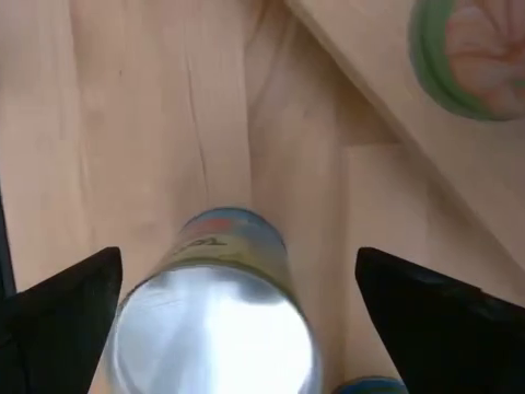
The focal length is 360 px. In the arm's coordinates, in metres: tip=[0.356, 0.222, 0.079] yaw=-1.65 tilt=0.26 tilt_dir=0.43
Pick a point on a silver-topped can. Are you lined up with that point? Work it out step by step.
Silver-topped can: pixel (213, 327)
Where the gripper would land: (245, 258)
Gap right in the image ≈ -0.009 m
Gap up in the image ≈ -0.019 m
Image right, in the arm's axes = (cos(yaw), sin(yaw)) = (cos(-1.65), sin(-1.65)) = (-0.079, -0.997)
Image up, in the arm's axes = (-sin(yaw), cos(yaw)) = (0.997, -0.079)
Move = gap right * image right + gap up * image up = -0.009 * (-0.079, -0.997) + (-0.019) * (0.997, -0.079) = (-0.018, 0.010) m
Target = tip + move = (0.356, 0.222) + (-0.018, 0.010) = (0.338, 0.232) m
Distance to move = sqrt((-0.018)^2 + 0.010^2) = 0.021 m
Lined up (within 0.02 m)? 0.021 >= 0.02, so no
